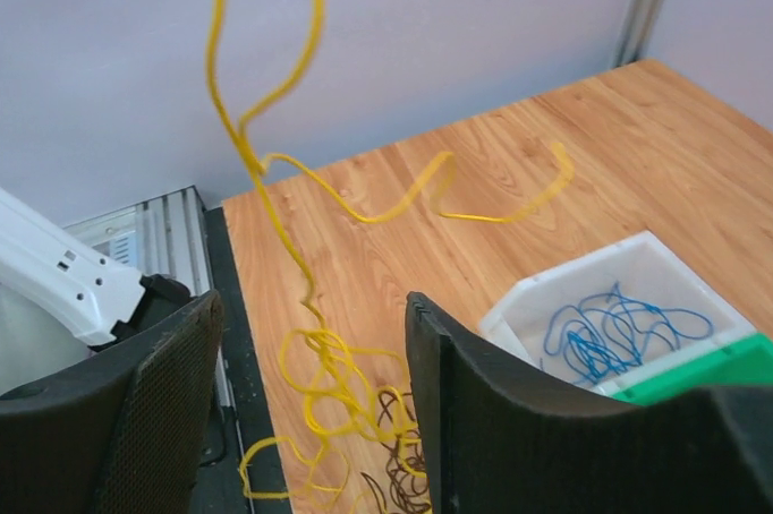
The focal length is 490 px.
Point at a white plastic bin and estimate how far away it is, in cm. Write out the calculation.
Pixel: (637, 265)
Opposite edges: (585, 255), (639, 381)
Size in pixels = √((639 − 585)² + (381 − 255)²) = 137 px
Physical size ≈ 12.3 cm
Depth = focal length × physical size / size in pixels = 490 × 12.3 / 137 = 44.0 cm
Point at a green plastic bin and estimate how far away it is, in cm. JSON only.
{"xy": [750, 361], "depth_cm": 38.4}
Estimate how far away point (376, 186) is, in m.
0.675
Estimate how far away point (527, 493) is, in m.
0.060
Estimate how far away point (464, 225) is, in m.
0.605
